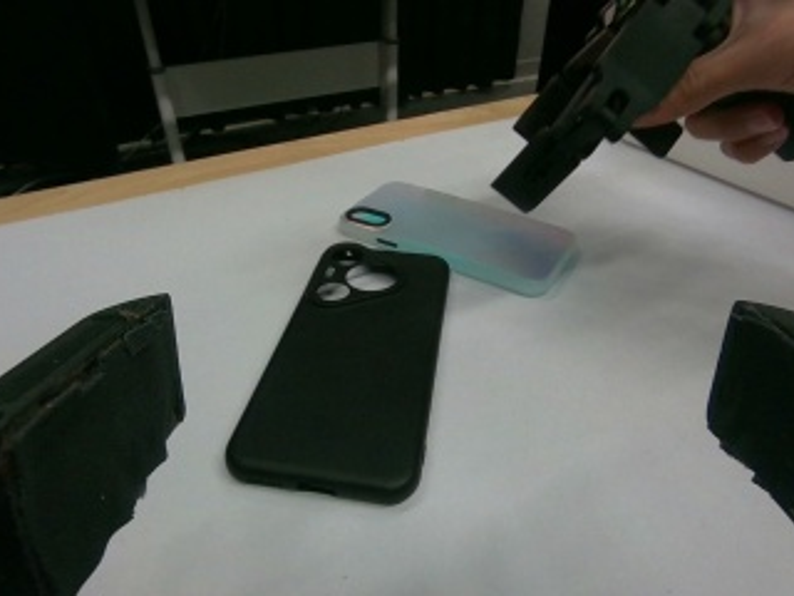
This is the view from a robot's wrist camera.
The black case is roughly 0.075 m across.
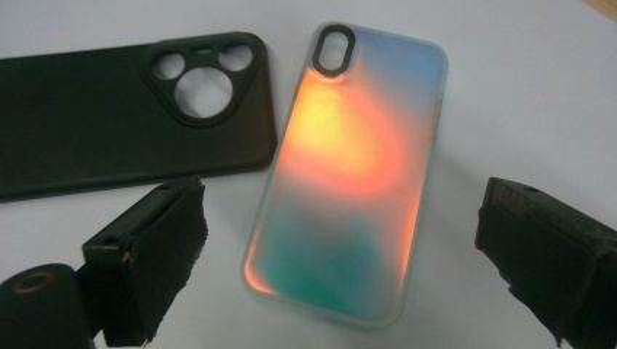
The iridescent case at column 349, row 170 is roughly 0.074 m across.
